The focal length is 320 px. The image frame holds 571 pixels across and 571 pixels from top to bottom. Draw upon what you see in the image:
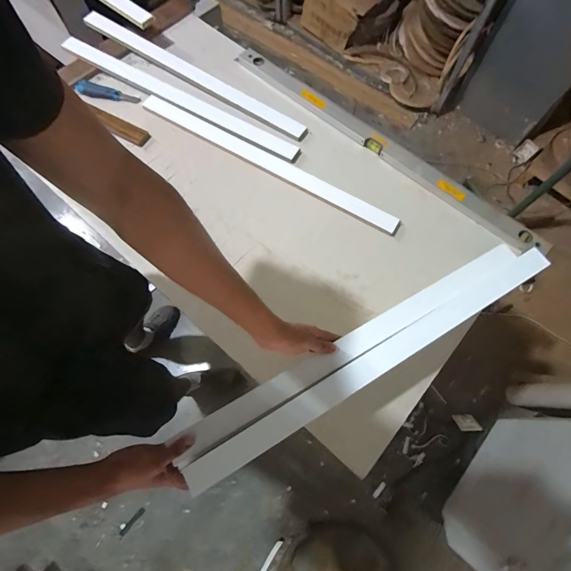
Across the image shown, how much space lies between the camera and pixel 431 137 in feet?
6.195

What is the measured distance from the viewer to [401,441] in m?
1.316

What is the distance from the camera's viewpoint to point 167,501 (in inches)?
50.82

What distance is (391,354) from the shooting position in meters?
0.566

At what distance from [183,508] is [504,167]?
7.635 feet

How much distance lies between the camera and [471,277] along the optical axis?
0.639 metres

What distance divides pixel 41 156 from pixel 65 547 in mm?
1537

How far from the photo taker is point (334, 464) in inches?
51.73

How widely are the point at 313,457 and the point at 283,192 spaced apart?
3.593ft

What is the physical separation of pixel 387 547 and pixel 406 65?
2465 millimetres

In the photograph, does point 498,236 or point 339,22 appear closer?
point 498,236

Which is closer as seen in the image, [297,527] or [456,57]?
[297,527]

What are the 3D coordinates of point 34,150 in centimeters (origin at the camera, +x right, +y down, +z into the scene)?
(-25.6, -13.7, 33.7)

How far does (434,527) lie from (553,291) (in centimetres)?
126.0

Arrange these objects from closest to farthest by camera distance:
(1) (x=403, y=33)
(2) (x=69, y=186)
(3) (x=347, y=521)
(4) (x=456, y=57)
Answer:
1. (2) (x=69, y=186)
2. (3) (x=347, y=521)
3. (4) (x=456, y=57)
4. (1) (x=403, y=33)

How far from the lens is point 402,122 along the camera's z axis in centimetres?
190.5

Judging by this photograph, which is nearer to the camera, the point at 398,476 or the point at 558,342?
the point at 398,476

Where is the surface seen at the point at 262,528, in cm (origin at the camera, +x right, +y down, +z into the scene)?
(-9.2, 95.9, 123.3)

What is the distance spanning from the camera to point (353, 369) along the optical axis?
0.549 meters

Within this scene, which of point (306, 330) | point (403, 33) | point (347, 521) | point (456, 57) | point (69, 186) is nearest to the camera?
point (69, 186)

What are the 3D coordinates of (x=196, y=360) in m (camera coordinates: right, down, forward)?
(-0.404, 0.345, 1.455)

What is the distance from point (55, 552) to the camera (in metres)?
1.183

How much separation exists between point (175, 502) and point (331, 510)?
0.632 m
